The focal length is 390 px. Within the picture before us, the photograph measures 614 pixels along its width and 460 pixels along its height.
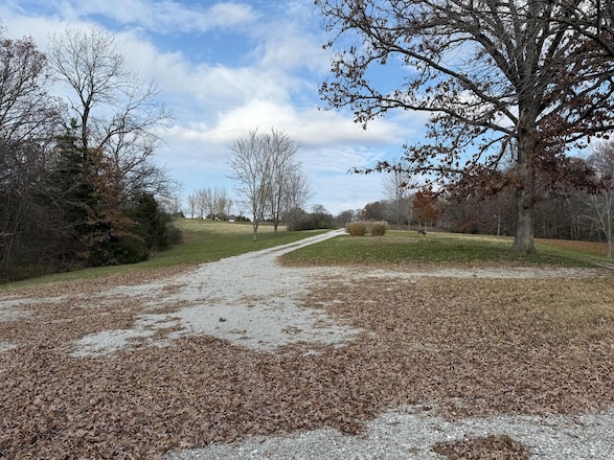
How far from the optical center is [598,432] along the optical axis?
2889 millimetres

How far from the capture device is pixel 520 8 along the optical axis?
7860 millimetres

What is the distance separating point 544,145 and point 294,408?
12.3 meters

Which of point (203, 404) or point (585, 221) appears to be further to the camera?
point (585, 221)

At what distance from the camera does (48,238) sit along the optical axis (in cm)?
2025

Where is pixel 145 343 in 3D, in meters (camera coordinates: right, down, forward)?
(-2.39, 1.68, 5.69)

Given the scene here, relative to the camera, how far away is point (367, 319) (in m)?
6.70

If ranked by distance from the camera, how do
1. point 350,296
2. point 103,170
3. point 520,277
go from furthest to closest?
1. point 103,170
2. point 520,277
3. point 350,296

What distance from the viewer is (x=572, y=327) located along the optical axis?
18.4 ft

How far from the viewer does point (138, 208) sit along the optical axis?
2937 cm

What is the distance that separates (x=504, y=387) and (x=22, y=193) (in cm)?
2083

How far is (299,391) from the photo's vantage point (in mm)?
3737

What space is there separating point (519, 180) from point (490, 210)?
4005 cm

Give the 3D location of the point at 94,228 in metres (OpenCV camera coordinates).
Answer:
(-12.27, -0.08, 22.23)

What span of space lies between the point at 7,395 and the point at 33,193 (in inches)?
721

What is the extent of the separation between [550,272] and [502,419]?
10.5 metres

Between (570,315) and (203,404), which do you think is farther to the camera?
(570,315)

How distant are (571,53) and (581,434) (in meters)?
10.6

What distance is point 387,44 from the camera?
12.8 metres

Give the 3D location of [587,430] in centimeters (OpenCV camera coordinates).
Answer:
(211, 151, 292)

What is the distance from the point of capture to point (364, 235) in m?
30.4

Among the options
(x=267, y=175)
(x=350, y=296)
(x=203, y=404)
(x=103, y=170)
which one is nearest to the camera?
(x=203, y=404)

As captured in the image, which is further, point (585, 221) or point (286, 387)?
point (585, 221)
